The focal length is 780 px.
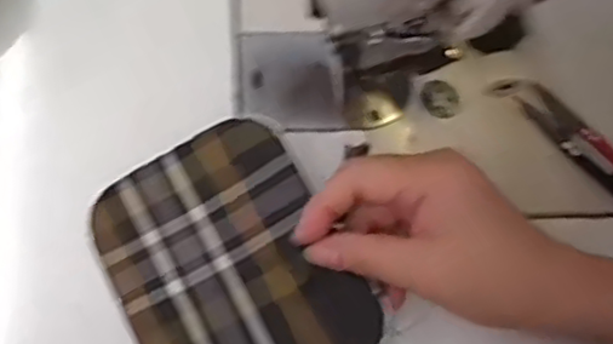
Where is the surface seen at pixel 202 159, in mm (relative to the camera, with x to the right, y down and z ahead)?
(-55, -7, 411)

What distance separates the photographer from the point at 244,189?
406 mm

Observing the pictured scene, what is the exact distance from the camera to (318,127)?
1.450 feet

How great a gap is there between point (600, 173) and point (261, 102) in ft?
0.616

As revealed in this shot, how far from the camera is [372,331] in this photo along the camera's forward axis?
15.00 inches

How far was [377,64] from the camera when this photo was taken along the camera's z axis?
0.451 metres

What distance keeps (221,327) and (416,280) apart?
9.9cm

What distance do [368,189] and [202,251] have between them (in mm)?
94

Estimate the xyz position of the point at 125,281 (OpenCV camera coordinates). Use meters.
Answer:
(-0.092, 0.056, 0.394)

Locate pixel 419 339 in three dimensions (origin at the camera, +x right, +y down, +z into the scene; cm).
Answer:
(5.5, 8.3, 40.0)

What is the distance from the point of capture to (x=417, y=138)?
1.474 ft

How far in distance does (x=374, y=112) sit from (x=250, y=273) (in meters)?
0.119

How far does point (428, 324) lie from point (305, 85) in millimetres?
146

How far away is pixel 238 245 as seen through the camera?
1.327 ft

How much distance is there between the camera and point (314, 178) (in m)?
0.396

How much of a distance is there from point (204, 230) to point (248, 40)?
12.2cm

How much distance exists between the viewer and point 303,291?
395 mm

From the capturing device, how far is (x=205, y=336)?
15.34 inches
